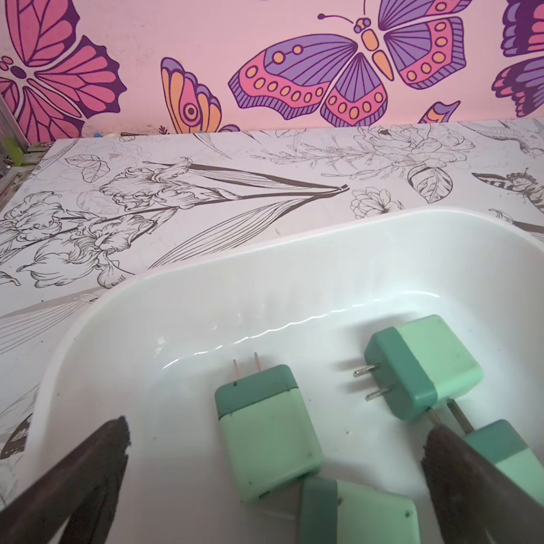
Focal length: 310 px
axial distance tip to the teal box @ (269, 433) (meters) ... 0.030
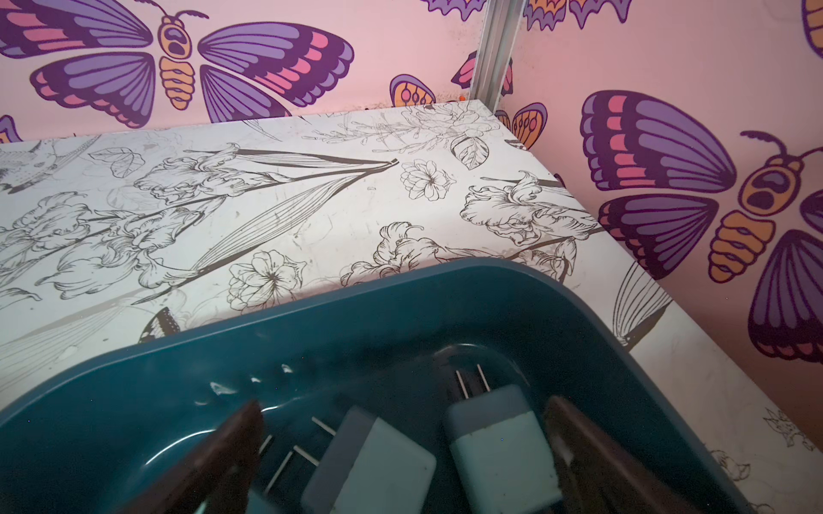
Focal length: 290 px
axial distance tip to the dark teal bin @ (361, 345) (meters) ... 0.059
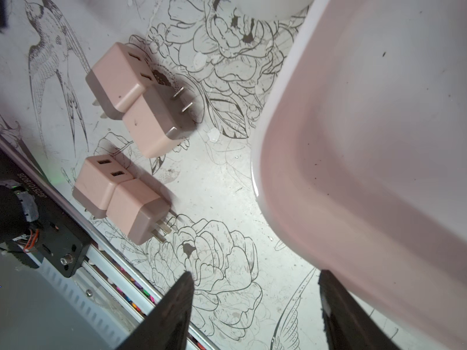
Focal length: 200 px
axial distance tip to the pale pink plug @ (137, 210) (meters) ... 0.079
